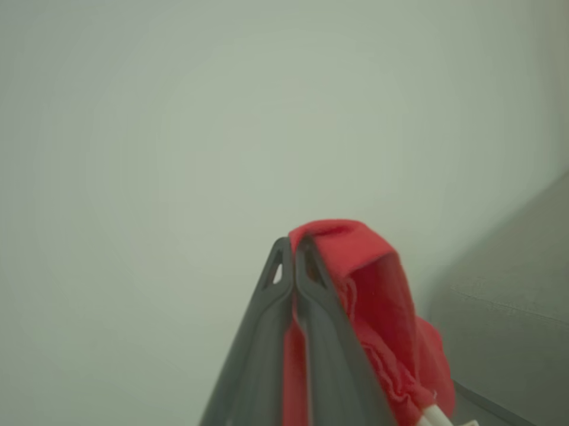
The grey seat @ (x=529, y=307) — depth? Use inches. approximately 17.5 inches
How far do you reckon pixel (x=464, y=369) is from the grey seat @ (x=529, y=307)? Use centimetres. approximately 19.9 centimetres
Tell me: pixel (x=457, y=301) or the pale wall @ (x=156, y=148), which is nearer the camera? the pale wall @ (x=156, y=148)
